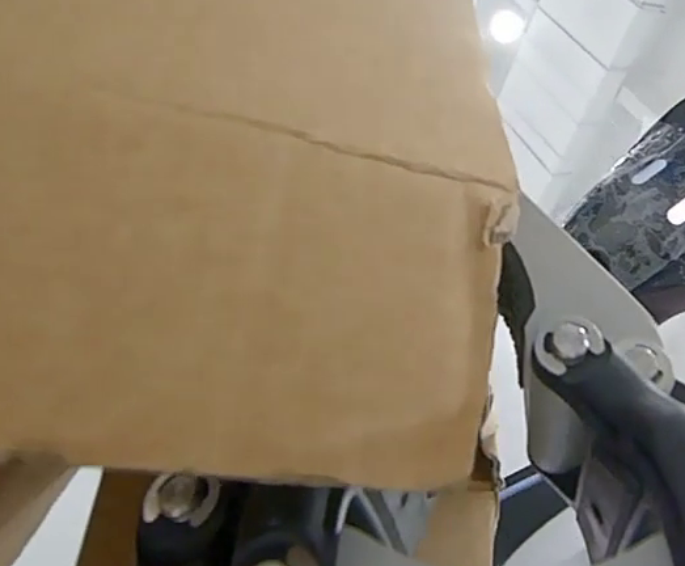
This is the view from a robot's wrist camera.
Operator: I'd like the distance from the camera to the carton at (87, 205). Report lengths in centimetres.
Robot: about 6.8 cm
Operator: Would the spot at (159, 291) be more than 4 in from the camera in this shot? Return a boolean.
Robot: false
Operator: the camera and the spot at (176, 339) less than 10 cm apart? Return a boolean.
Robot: true
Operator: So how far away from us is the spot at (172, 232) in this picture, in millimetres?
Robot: about 68 mm
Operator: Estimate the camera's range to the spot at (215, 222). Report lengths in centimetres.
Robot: about 6.9 cm
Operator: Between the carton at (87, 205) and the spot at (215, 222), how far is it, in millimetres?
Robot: about 12 mm
